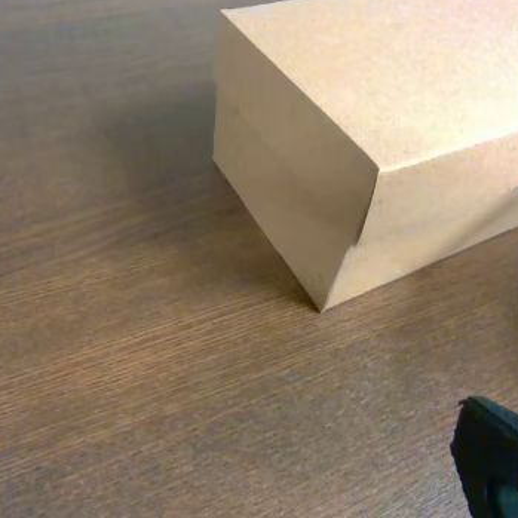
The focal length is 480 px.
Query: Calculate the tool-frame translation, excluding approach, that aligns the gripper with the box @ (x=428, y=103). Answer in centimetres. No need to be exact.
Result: Right by 9 centimetres, then up by 4 centimetres
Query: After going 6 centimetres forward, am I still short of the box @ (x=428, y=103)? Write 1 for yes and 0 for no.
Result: 1
